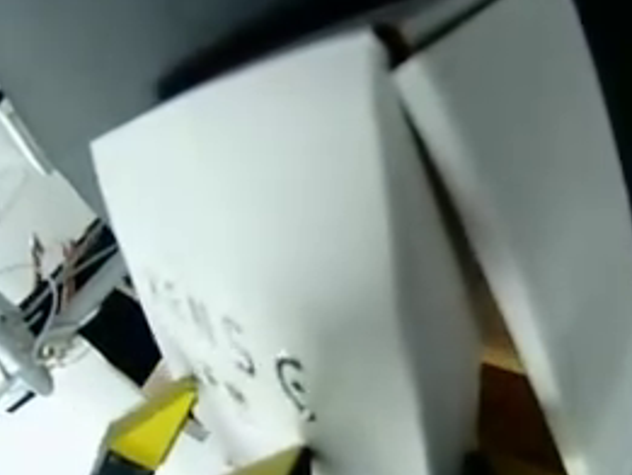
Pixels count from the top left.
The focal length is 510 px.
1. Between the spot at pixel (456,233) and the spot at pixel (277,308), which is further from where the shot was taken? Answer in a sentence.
The more distant is the spot at pixel (277,308).
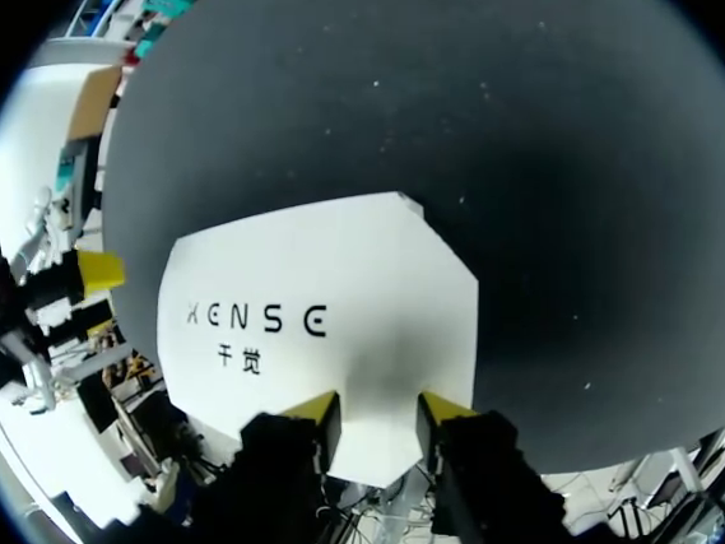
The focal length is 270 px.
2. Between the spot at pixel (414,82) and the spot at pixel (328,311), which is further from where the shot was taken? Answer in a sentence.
The more distant is the spot at pixel (414,82).
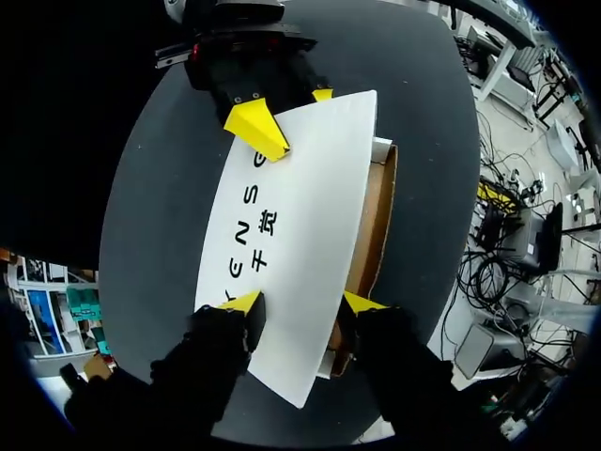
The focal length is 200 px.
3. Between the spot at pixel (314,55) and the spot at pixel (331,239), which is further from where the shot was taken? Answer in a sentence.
The more distant is the spot at pixel (314,55).
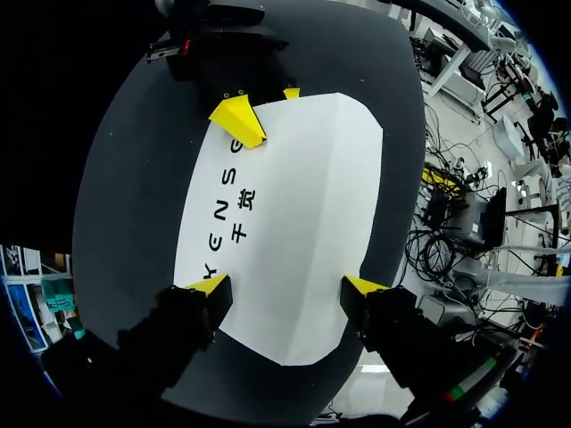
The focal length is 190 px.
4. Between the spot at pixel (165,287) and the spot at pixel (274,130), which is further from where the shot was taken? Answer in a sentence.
The more distant is the spot at pixel (165,287).
